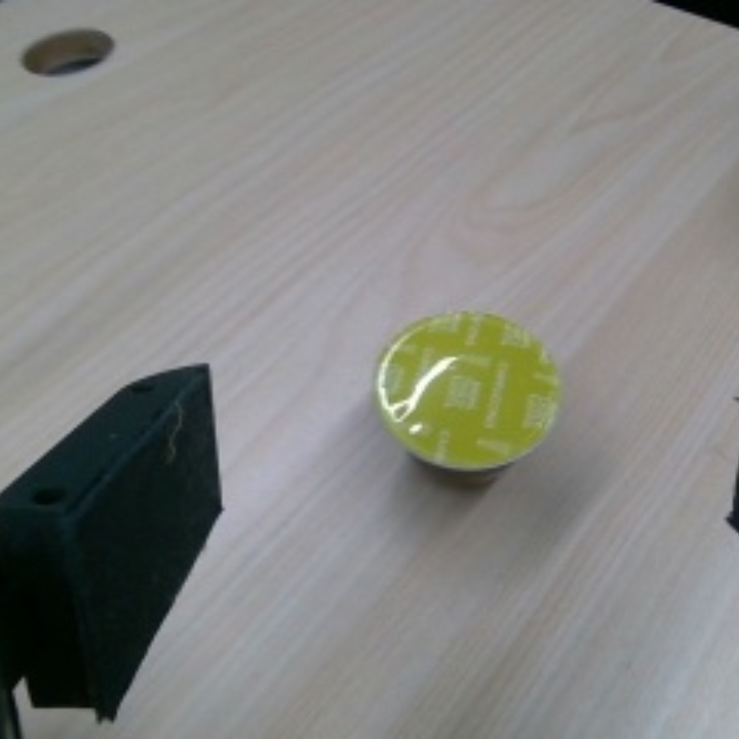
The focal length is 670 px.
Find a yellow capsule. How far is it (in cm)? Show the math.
Location: (469, 389)
Edges: (374, 392), (558, 392)
Size in pixels = 558 − 374 = 184 px
Physical size ≈ 5.2 cm
Distance = focal length × physical size / size in pixels = 670 × 5.2 / 184 = 18.9 cm
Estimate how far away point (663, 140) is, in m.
0.318
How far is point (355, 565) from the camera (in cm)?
19.7
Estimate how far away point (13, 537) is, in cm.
6.4
